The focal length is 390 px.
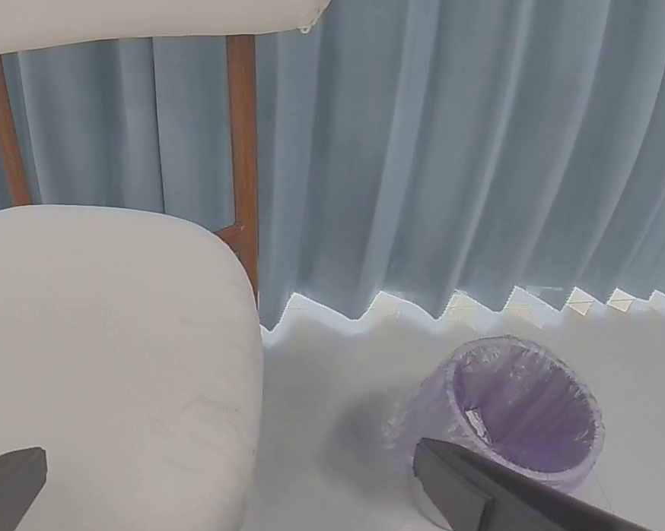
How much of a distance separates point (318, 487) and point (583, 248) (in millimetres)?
827

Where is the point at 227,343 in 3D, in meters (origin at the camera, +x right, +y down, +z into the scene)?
(-0.073, 0.057, 0.274)

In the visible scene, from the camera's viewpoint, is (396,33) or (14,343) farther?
(396,33)

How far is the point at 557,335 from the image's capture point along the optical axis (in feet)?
3.393

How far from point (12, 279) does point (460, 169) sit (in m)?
0.757

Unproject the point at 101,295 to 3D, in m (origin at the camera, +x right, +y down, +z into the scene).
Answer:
(-0.181, 0.025, 0.276)

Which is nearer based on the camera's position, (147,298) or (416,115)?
(147,298)

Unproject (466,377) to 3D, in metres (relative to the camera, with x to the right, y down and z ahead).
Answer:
(0.199, 0.161, 0.577)

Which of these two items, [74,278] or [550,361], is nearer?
[74,278]

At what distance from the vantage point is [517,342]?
1.946 feet

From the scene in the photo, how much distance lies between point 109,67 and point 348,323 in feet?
2.424

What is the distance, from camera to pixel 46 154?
0.537 m

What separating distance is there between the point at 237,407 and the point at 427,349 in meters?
0.747

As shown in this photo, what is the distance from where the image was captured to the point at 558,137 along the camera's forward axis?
74.6 centimetres

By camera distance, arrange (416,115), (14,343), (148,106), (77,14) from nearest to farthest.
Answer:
(14,343)
(77,14)
(148,106)
(416,115)

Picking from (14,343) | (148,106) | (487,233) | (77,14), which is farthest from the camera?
(487,233)

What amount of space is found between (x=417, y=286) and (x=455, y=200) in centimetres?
24.4

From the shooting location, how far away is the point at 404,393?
808 mm

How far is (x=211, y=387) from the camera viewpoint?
0.236m

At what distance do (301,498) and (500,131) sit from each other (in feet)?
2.348

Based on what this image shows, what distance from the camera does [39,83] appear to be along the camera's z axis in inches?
18.57

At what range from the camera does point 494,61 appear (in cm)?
64.2

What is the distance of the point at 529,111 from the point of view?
29.52 inches
